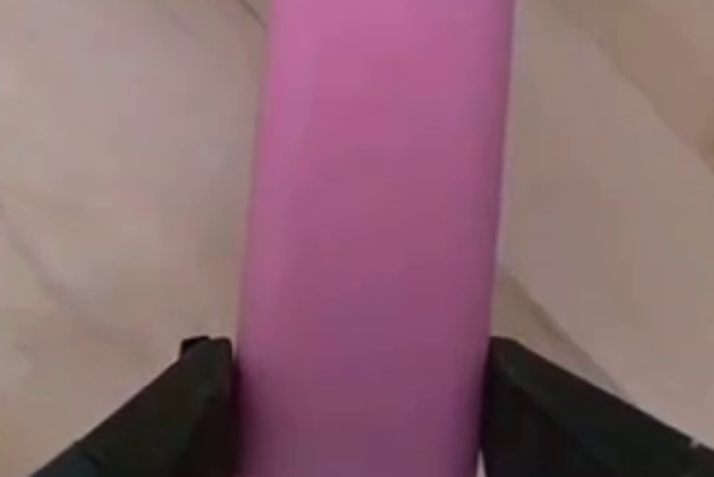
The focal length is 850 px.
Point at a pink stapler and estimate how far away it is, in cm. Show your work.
Pixel: (373, 152)
Edge pixels: (249, 251), (493, 272)
Size in the image = √((493 - 249)² + (272 - 251)²) = 245 px
Real size ≈ 2.9 cm
Distance = focal length × real size / size in the image = 850 × 2.9 / 245 = 10.1 cm
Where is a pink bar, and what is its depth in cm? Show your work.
Pixel: (373, 207)
Edge pixels: (249, 251), (493, 273)
Size in the image = √((493 - 249)² + (273 - 251)²) = 245 px
Real size ≈ 2.9 cm
Distance = focal length × real size / size in the image = 850 × 2.9 / 245 = 10.1 cm
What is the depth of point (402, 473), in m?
0.099
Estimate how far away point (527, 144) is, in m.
0.175
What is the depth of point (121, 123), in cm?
17.5
